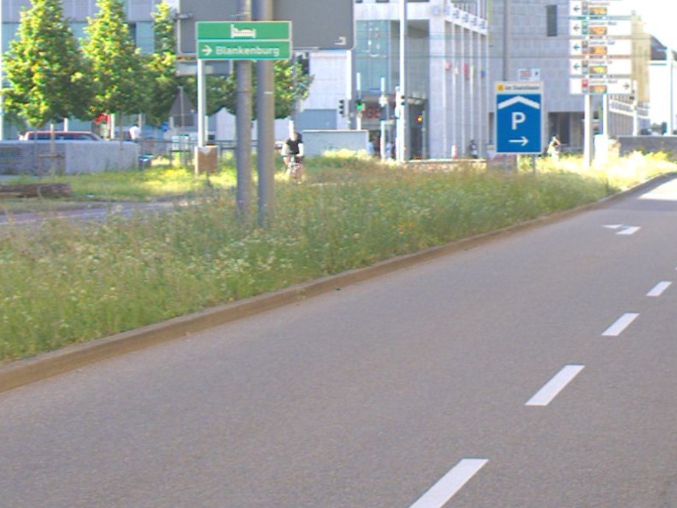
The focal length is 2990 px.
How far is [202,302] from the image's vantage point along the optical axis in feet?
73.9

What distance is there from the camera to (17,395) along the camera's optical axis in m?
16.4

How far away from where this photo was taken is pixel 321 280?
88.3 ft

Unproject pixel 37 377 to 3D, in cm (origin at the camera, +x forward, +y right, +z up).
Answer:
(1701, -171, -70)

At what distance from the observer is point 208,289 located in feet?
76.7

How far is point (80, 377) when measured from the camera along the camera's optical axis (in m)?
17.6

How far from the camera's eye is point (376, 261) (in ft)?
99.5

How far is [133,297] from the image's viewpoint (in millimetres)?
20882

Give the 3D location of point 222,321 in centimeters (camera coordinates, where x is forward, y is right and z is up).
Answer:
(2214, -86, -50)

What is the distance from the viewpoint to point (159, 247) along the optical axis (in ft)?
88.9

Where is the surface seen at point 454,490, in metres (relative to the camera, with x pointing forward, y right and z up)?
(12.67, 0.49, -0.99)

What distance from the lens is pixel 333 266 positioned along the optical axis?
27953 mm
